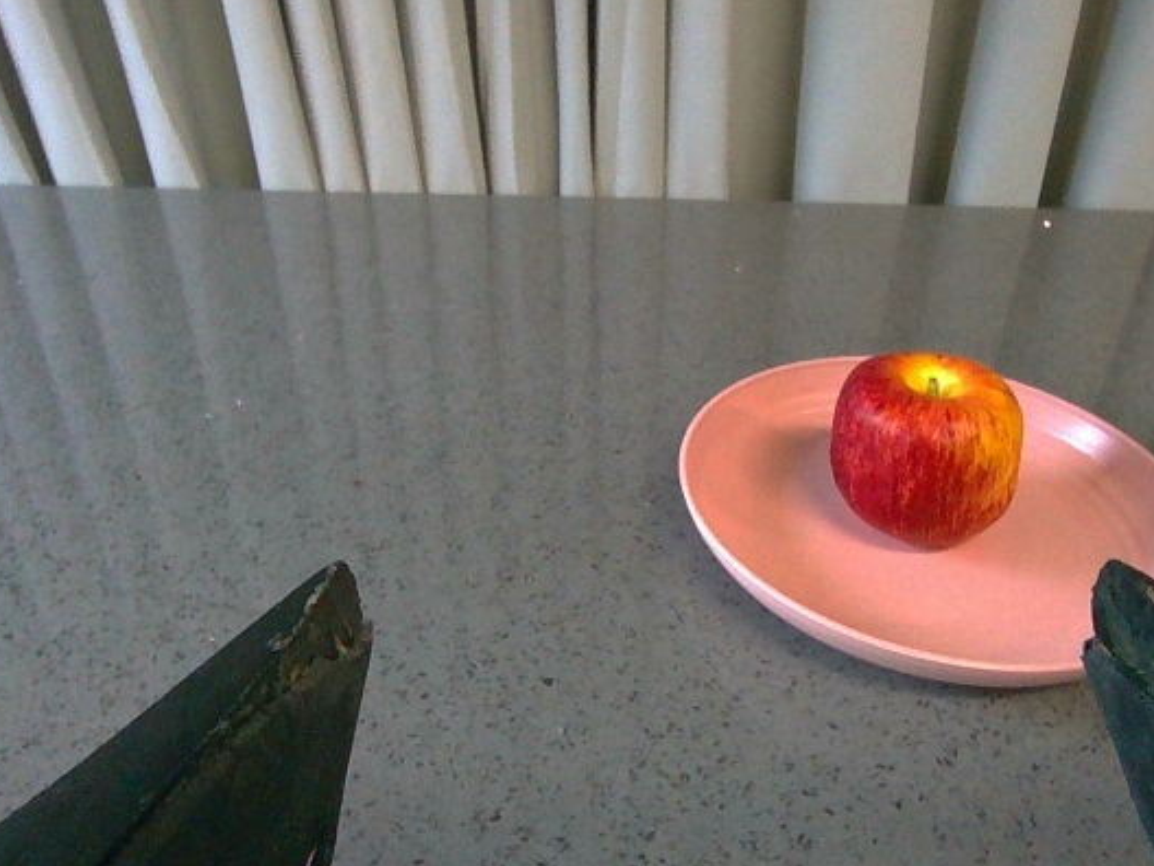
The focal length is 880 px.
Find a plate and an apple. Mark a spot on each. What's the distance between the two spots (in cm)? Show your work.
Plate: pixel (991, 609), depth ≈ 31.0 cm
Apple: pixel (927, 423), depth ≈ 30.4 cm
Offset across the image ≈ 7.1 cm
Depth offset = 31.0 - 30.4 = 0.6 cm
Straight-line distance = √(offset across the image² + depth offset²) = √(7.1² + 0.6²) = 7.1 cm
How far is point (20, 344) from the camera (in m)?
0.49
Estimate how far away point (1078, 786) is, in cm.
25.0
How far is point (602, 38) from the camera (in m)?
0.67
